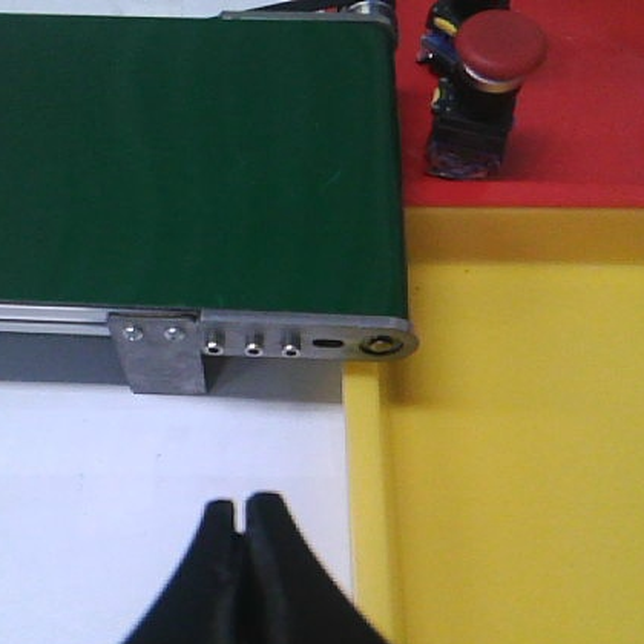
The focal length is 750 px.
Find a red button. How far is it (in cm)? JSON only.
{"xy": [499, 45], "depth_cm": 32.2}
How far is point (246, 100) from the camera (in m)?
0.324
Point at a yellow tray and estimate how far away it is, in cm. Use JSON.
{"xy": [540, 460], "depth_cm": 32.0}
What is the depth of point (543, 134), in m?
0.402
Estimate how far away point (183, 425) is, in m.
0.338
